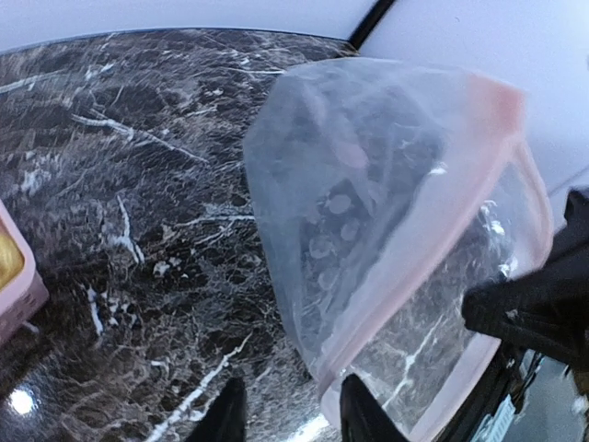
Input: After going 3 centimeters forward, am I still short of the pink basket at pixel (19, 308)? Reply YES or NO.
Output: YES
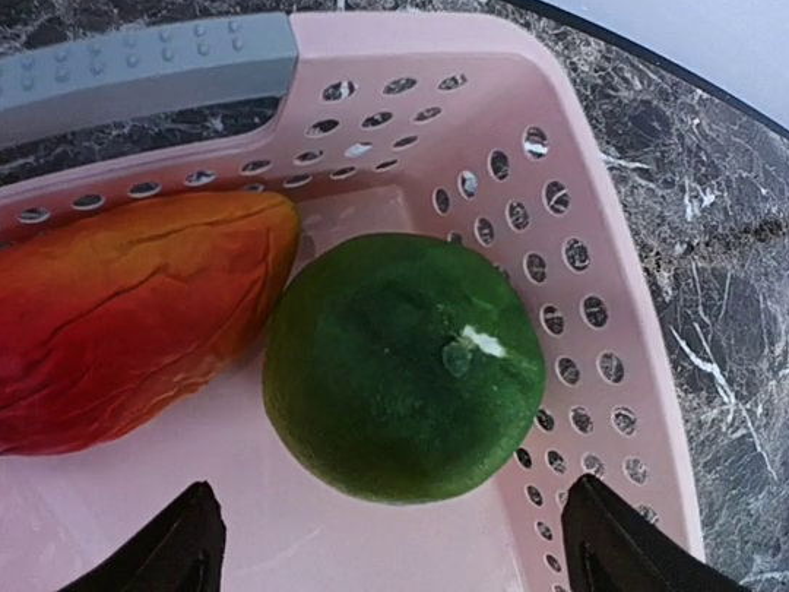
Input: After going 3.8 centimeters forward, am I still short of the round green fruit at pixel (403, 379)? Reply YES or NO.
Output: NO
